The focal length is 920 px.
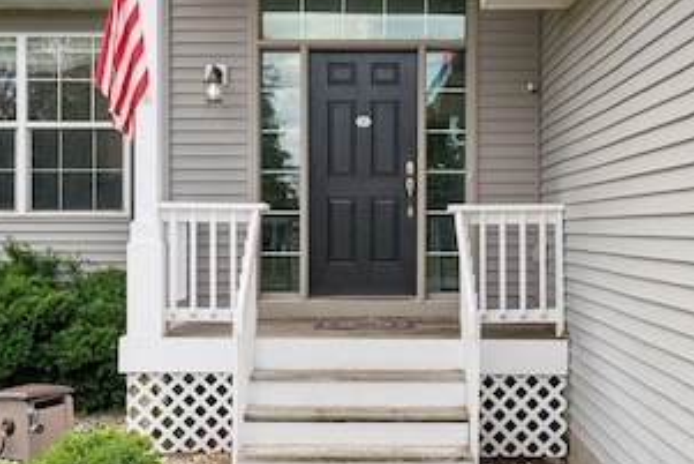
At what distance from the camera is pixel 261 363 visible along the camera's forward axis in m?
5.56

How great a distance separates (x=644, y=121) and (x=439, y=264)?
2982 millimetres

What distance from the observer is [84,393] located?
6.59 m

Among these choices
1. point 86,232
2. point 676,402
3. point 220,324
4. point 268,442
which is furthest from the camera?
point 86,232

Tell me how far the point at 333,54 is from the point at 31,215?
284 cm

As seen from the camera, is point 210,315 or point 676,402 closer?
point 676,402

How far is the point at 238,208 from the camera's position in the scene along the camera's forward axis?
18.6ft

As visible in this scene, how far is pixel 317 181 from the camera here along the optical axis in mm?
6723

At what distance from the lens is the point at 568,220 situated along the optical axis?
562cm

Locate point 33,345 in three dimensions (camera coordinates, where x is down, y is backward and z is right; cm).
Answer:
(77, -646, -212)

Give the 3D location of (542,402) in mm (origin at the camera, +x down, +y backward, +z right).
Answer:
(1052, -5607, 1211)

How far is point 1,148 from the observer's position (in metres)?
7.75

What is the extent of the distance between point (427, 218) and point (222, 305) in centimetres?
160

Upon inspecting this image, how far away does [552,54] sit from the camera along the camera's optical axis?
607 centimetres

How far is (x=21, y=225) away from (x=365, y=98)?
303 centimetres

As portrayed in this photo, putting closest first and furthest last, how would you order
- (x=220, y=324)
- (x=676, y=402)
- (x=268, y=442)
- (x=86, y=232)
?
1. (x=676, y=402)
2. (x=268, y=442)
3. (x=220, y=324)
4. (x=86, y=232)

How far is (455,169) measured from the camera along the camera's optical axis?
671 cm

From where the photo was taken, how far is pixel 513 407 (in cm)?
596

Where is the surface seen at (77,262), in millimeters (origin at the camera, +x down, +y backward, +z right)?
(239, -7564, -2140)

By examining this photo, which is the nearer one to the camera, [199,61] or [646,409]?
[646,409]

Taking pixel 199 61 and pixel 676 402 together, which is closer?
pixel 676 402

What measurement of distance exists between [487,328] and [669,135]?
2.70m

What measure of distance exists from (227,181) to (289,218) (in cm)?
51
